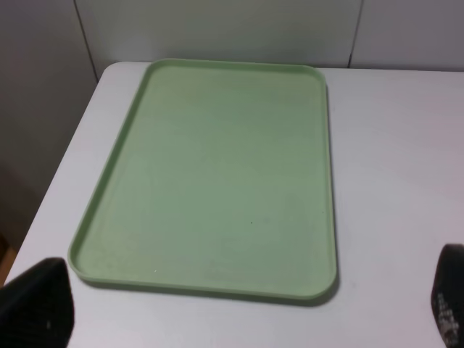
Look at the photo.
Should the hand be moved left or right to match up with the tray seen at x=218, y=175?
left
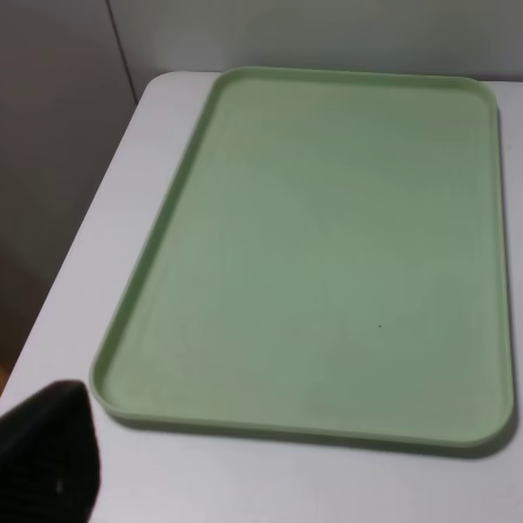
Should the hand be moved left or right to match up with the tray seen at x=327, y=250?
left
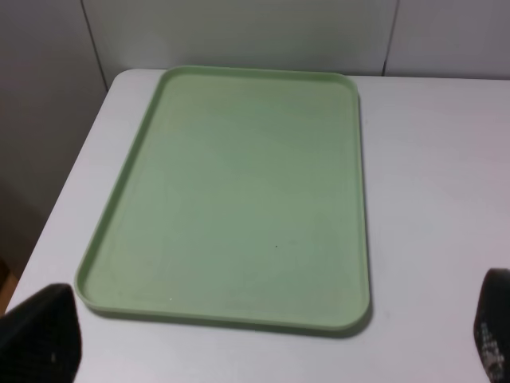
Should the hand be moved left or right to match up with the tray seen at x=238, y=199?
left
